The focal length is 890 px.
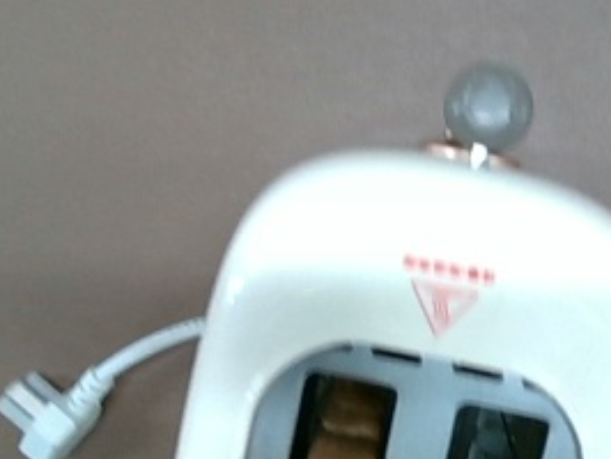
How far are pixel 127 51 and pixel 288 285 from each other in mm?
205

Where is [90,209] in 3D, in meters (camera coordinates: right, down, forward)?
(-0.093, -0.008, 0.407)

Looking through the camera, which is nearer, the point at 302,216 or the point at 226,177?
the point at 302,216

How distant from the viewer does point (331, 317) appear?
0.755 ft

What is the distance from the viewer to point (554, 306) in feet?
0.727

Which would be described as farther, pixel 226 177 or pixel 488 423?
pixel 226 177

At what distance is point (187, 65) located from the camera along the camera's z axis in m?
0.398

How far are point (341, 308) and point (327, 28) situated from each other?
191 mm

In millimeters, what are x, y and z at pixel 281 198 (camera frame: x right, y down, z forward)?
(-6, -8, 235)

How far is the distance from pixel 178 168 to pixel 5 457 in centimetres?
15.7

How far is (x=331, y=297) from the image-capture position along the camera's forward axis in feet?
0.752

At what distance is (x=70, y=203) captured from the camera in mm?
408

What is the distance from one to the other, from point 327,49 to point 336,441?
19.9 cm

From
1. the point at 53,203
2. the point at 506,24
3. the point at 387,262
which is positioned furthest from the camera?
the point at 53,203

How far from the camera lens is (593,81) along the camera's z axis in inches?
14.72

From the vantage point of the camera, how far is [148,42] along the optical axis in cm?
39.9

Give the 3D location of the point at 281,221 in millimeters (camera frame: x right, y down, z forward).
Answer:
(-6, -2, 233)

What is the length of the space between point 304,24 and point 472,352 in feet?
0.676

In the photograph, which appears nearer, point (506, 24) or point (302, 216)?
point (302, 216)

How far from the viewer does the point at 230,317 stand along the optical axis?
23.5 centimetres

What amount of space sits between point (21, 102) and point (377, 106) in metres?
0.155

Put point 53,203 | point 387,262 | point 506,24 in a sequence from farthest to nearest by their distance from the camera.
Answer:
1. point 53,203
2. point 506,24
3. point 387,262

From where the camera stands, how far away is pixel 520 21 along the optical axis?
37.7cm
